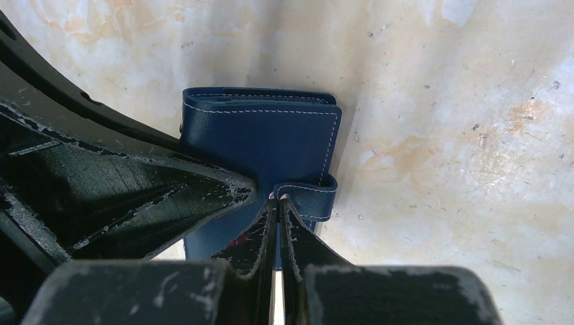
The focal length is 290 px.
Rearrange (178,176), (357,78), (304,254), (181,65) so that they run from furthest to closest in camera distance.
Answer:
1. (181,65)
2. (357,78)
3. (178,176)
4. (304,254)

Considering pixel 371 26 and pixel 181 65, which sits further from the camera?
pixel 181 65

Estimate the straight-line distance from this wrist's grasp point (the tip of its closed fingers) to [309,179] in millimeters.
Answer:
20

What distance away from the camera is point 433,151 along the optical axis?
14.2 centimetres

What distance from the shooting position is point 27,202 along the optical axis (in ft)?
0.300

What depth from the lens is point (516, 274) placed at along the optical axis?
0.476 ft

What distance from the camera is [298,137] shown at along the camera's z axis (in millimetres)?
140

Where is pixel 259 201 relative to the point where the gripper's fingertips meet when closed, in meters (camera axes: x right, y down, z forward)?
(-0.010, -0.001, 0.002)

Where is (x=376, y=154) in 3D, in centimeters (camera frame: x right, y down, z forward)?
(4.6, -0.5, 15.3)

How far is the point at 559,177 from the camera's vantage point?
0.416 feet

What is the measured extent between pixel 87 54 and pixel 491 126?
0.828 feet

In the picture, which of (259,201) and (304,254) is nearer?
(304,254)

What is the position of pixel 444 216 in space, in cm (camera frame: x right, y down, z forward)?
(8.1, 2.7, 15.0)

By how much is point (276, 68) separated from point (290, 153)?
0.163 feet

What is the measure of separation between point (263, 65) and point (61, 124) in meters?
0.100

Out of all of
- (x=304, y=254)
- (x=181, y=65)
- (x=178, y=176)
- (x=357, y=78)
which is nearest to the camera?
(x=304, y=254)

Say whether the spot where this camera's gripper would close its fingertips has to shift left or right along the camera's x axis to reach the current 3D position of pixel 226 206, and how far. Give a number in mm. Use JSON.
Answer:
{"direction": "left", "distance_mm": 25}

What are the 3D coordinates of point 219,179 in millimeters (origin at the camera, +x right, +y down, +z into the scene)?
(-30, 7, 132)

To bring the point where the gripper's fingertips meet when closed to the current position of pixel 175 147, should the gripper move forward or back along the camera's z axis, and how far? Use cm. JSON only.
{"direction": "back", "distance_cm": 1.8}

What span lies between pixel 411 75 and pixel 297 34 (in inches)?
2.37

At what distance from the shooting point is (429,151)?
0.470ft

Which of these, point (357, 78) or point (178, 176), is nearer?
point (178, 176)

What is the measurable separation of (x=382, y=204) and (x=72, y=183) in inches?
5.58

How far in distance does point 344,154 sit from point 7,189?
13.6cm

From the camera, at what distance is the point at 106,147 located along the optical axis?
0.100 meters

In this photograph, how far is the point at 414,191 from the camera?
0.151 meters

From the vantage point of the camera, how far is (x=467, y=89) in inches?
5.11
